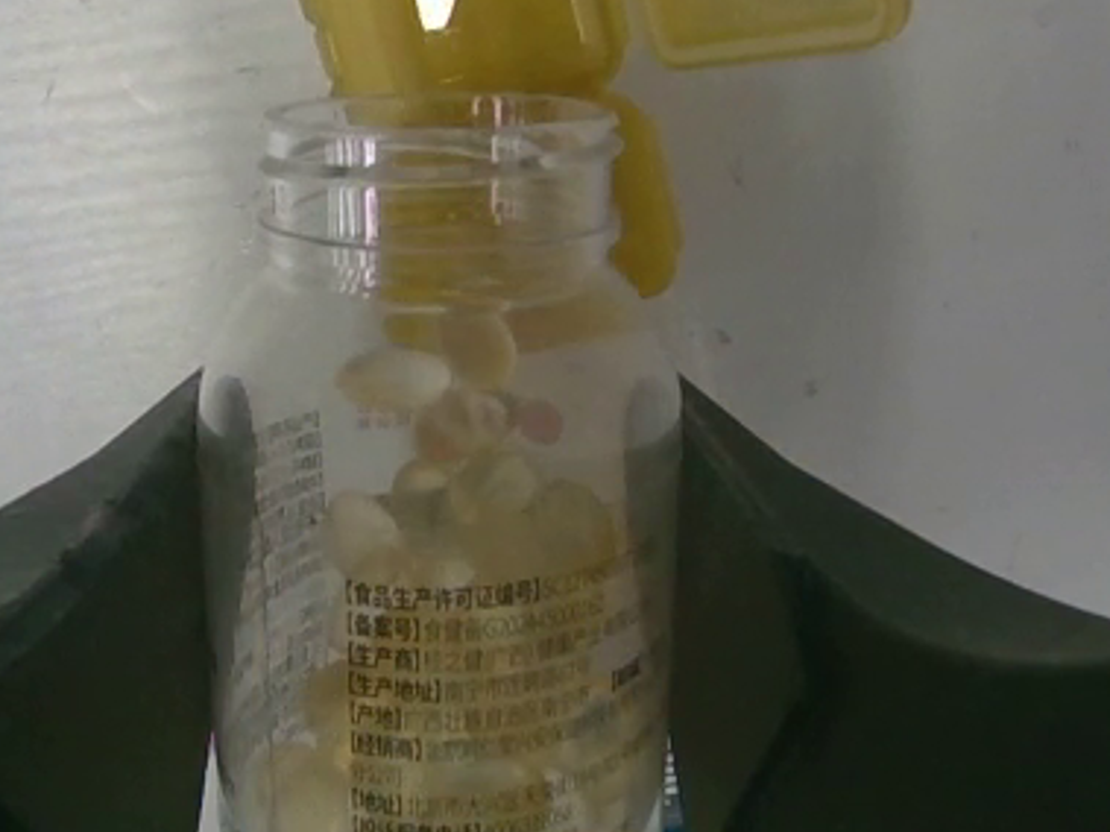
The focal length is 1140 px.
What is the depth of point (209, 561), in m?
0.117
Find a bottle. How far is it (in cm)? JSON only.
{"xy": [440, 402], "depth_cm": 10.5}
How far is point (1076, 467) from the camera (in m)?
0.183
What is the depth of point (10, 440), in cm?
19.3
